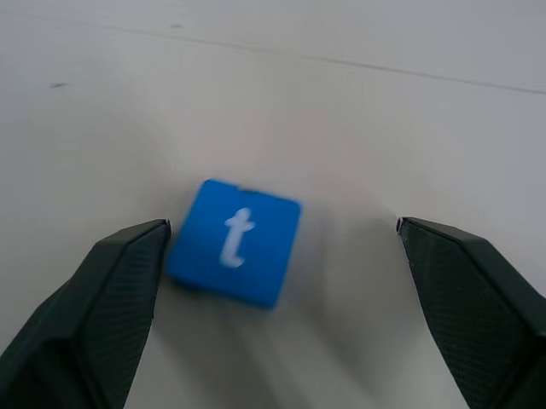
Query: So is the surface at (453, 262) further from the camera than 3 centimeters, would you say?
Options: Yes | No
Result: Yes
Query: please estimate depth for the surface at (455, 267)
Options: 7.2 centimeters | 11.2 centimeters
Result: 7.2 centimeters
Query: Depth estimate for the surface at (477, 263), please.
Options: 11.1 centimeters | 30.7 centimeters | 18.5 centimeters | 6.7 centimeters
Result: 6.7 centimeters
